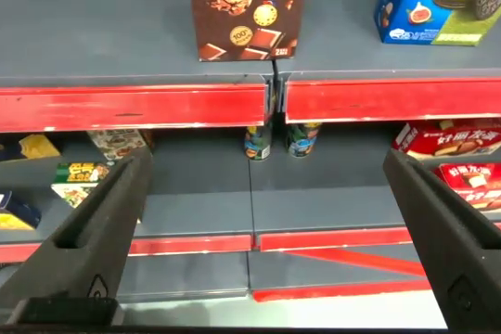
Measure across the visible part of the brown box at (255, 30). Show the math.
Actual size ≈ 9.4 cm
Edges: (196, 30), (299, 30)
Size in pixels = 299 - 196 = 103 px
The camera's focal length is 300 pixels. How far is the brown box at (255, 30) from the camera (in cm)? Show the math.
Distance from the camera = focal length * actual size / size in pixels = 300 * 9.4 / 103 = 27.4 cm
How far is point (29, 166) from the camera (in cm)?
69.0
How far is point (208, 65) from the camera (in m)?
0.287
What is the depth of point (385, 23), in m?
0.307
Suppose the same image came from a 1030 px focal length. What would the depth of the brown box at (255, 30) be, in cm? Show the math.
Distance from the camera = focal length * actual size / size in pixels = 1030 * 9.4 / 103 = 94.0 cm
